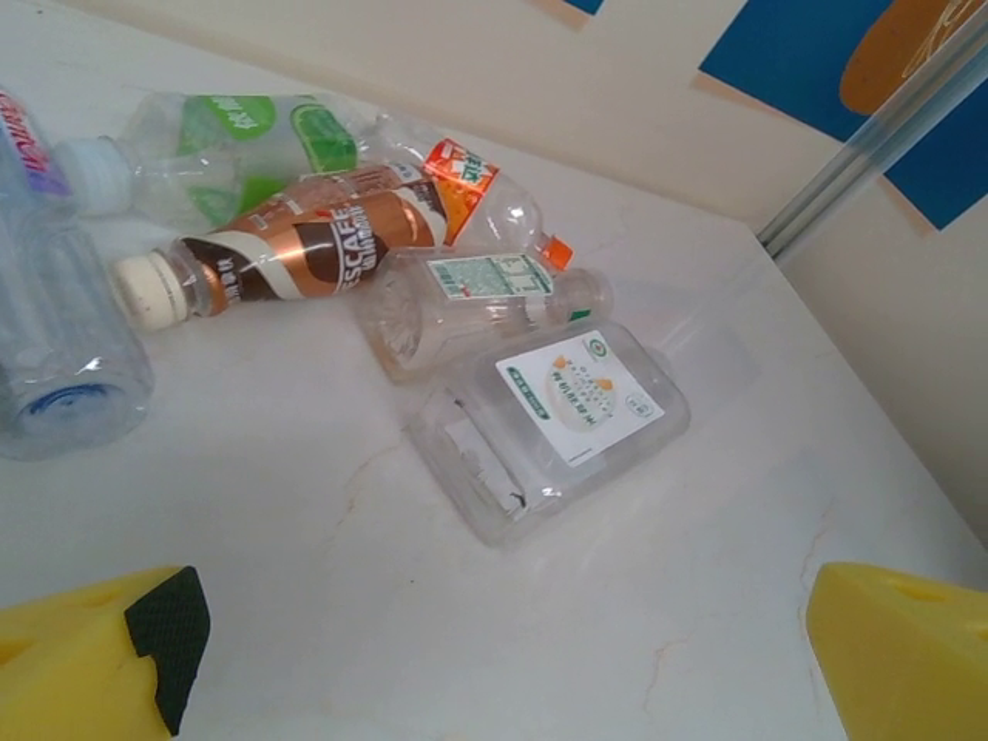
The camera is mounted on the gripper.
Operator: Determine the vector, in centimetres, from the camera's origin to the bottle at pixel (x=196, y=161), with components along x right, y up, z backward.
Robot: [-14.2, 9.9, -28.6]
